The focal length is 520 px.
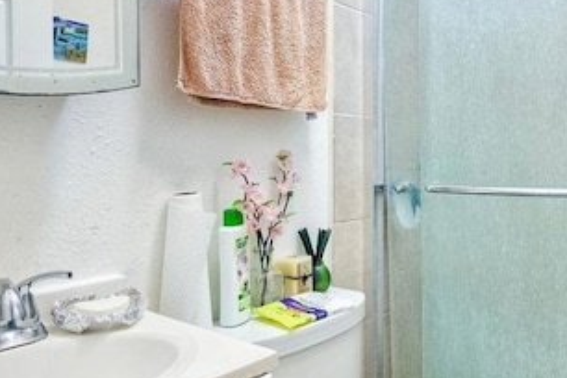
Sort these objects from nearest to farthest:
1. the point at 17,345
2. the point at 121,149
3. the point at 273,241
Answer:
the point at 17,345 < the point at 121,149 < the point at 273,241

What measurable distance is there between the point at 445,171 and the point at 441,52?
0.30m

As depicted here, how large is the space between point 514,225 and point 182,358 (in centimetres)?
77

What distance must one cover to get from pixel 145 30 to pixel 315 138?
1.58 ft

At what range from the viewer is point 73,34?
0.96m

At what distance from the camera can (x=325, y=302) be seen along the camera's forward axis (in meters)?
1.16

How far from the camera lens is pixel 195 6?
103 centimetres

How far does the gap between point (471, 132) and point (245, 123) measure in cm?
54

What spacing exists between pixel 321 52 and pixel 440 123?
1.14ft

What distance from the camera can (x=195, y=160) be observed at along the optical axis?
114 centimetres

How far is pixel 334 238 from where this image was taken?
1.40m

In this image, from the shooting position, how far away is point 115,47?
0.99 meters

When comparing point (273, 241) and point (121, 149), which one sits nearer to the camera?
point (121, 149)

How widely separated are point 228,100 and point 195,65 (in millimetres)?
96

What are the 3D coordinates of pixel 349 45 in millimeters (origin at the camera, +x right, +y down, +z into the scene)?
(190, -402, 1422)

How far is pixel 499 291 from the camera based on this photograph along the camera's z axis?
46.4 inches

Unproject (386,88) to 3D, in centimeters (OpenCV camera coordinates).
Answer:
(30, -29, 144)

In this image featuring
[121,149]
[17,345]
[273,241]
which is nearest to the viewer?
[17,345]

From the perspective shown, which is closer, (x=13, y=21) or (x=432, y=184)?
(x=13, y=21)

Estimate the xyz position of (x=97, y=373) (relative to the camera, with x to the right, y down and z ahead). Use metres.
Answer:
(-0.27, 0.28, 0.88)

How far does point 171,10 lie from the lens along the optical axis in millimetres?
1097

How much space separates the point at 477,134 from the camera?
3.89 ft

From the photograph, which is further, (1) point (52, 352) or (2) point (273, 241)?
(2) point (273, 241)
